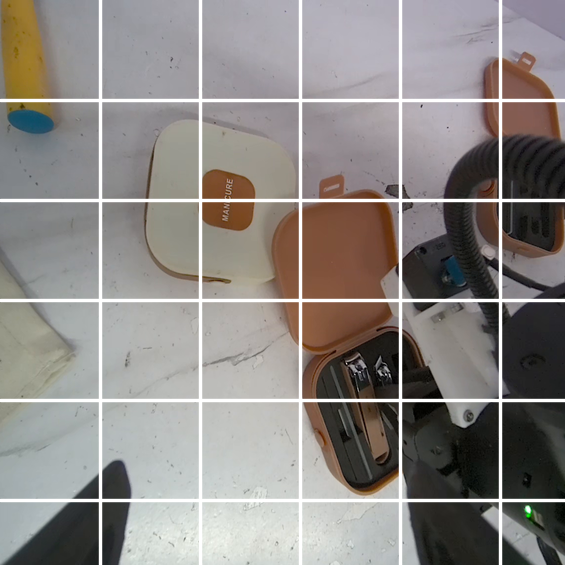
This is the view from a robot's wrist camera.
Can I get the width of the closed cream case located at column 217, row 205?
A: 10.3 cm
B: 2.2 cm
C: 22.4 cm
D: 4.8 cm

A

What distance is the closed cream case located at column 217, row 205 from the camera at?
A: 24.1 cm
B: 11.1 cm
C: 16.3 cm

A

